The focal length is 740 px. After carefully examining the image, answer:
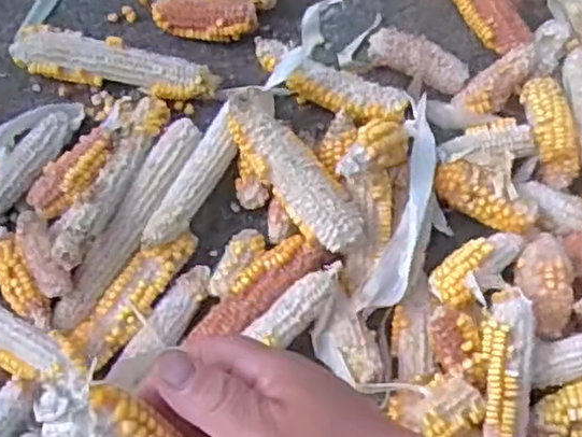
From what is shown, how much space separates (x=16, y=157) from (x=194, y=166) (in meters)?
0.148

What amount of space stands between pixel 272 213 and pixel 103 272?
0.139 m

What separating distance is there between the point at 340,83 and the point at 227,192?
0.131 m

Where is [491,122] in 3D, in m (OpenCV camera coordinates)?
(0.166, -0.080, 0.617)

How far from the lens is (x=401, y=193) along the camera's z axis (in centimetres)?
57.5

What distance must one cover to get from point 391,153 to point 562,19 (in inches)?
8.97

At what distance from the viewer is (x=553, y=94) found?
23.86 inches

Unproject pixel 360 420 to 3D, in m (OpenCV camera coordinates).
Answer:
(0.026, 0.076, 0.280)

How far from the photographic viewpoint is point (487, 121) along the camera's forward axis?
2.026 ft

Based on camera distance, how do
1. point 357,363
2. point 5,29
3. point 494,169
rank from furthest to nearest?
point 5,29, point 494,169, point 357,363

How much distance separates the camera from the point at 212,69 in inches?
25.50

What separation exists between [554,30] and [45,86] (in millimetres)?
450

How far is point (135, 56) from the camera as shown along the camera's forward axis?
2.042ft

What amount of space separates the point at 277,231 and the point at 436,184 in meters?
0.133

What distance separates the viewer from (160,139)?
59.7 centimetres

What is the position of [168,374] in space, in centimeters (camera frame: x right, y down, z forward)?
(-4.8, 6.1, 28.8)

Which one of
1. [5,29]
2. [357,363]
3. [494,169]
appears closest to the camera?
[357,363]

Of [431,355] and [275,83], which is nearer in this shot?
[431,355]

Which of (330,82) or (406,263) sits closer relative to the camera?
(406,263)

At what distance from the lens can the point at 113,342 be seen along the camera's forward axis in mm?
548

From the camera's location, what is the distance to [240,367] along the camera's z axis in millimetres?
306

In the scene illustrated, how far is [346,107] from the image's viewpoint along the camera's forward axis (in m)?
0.612
